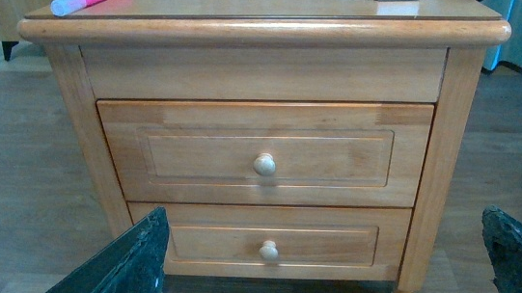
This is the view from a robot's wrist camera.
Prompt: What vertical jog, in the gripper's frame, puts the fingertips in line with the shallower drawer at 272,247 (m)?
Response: 0.328 down

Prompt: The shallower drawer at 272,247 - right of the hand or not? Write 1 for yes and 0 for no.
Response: 0

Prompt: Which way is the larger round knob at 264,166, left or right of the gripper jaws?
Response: left

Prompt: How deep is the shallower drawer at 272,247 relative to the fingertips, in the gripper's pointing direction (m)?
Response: 0.296

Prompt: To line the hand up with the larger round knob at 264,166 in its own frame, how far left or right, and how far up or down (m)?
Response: 0.035 left, 0.186 down

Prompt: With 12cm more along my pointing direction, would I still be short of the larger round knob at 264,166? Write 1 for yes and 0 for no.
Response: 1

